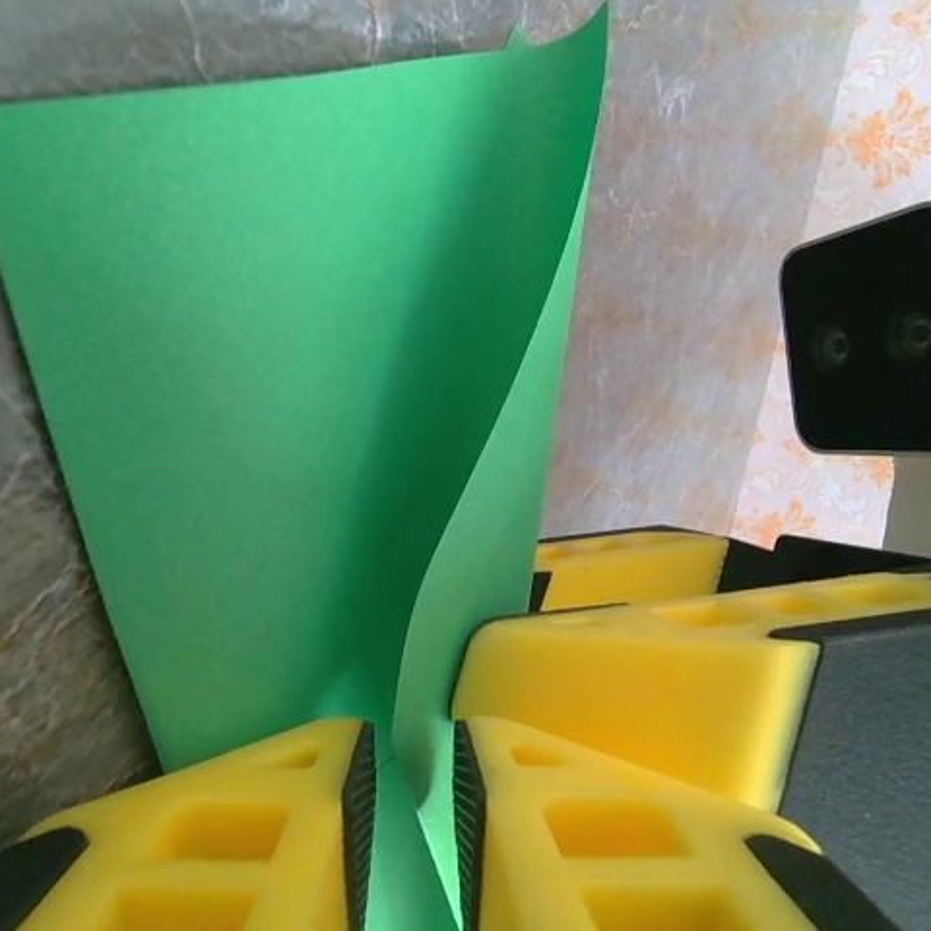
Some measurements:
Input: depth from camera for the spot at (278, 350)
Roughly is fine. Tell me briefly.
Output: Somewhere near 0.08m.
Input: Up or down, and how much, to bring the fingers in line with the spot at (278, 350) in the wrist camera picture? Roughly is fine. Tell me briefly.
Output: It's 0.05m up.
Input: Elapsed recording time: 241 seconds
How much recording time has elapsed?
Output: 241 seconds
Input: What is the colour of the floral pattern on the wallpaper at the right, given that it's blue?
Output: Orange
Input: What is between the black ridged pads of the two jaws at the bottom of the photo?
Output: Part of the folded sheet
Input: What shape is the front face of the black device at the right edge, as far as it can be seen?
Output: Angular, with rounded corners
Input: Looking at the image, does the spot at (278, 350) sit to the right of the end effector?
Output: no
